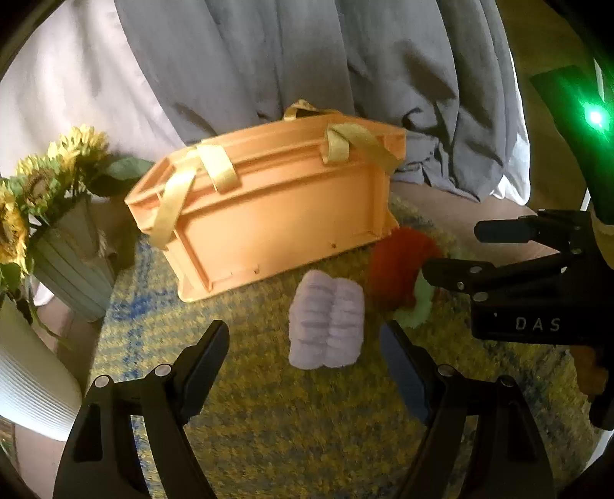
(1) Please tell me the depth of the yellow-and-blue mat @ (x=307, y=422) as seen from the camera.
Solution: roughly 14.8 centimeters
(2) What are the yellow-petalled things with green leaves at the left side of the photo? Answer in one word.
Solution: Flowers
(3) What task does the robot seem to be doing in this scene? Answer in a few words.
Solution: Picking up a folded cloth
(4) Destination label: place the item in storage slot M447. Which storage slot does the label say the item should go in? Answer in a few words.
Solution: Storage slot M447
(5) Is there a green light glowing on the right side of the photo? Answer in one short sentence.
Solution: Yes, a green light is glowing on the right.
